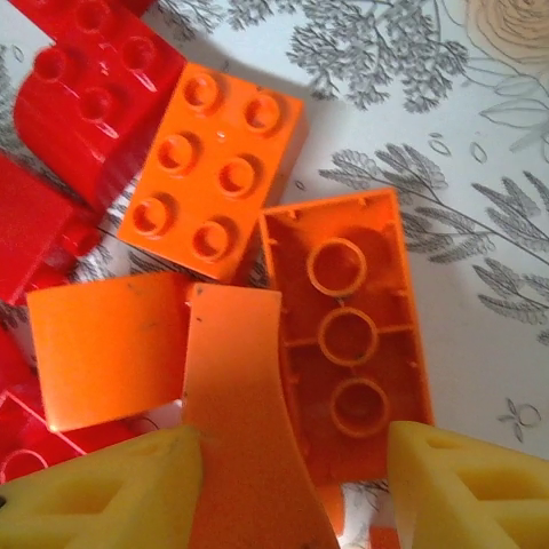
<question>Would denying that the upturned orange brick at pixel (347, 326) is to the left of the curved orange brick at pixel (244, 423) be a mistake?</question>
<answer>No.</answer>
<question>If this photo were rotated 90 degrees clockwise, would the curved orange brick at pixel (244, 423) be below or above the upturned orange brick at pixel (347, 326)?</question>
<answer>Above.</answer>
